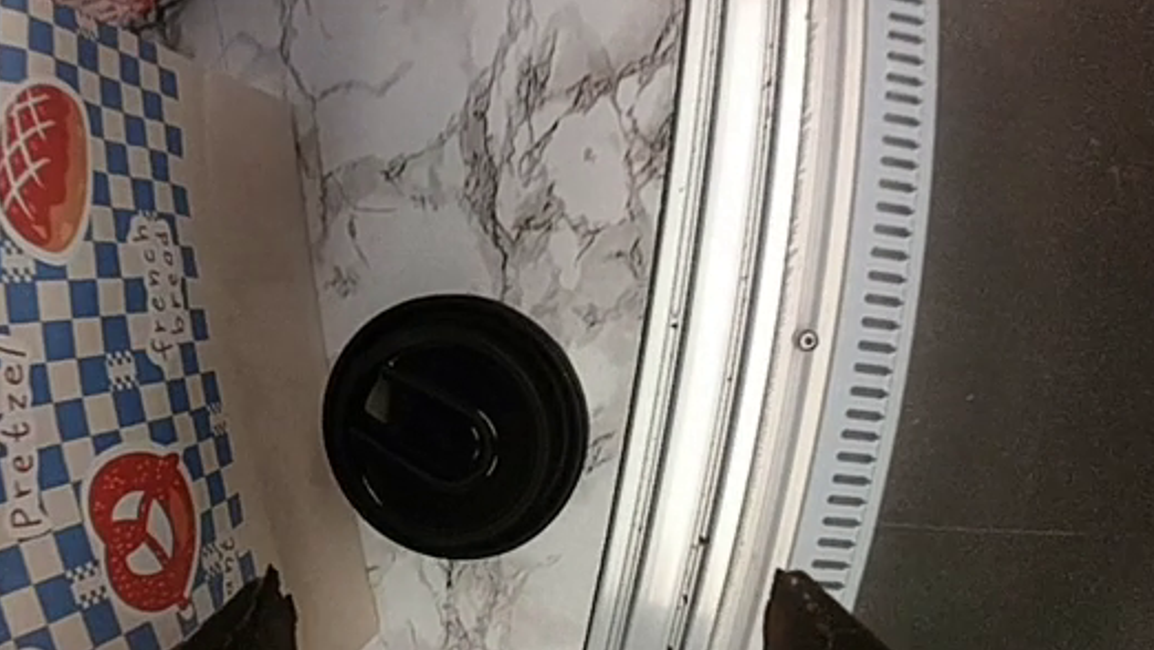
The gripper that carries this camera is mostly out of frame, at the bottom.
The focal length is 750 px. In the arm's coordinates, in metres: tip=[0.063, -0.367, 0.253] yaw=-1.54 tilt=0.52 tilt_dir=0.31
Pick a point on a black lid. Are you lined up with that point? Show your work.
Black lid: at (454, 403)
Where the gripper would land: (614, 385)
Error right in the picture ≈ -0.043 m
Error up in the picture ≈ 0.011 m (measured parallel to the ground, though from here the point appears below the landing spot)
Picture right, in the arm's axes = (cos(yaw), sin(yaw)) = (cos(-1.54), sin(-1.54)) = (0.031, -1.000)
Picture up, in the arm's axes = (-sin(yaw), cos(yaw)) = (1.000, 0.031)
Move = error right × picture right + error up × picture up = -0.043 × (0.031, -1.000) + 0.011 × (1.000, 0.031) = (0.010, 0.043) m
New position = tip + move = (0.063, -0.367) + (0.010, 0.043) = (0.073, -0.324) m
Distance to move = √(0.010² + 0.043²) = 0.044 m
Lined up (within 0.02 m)? 0.044 ≥ 0.02, so no
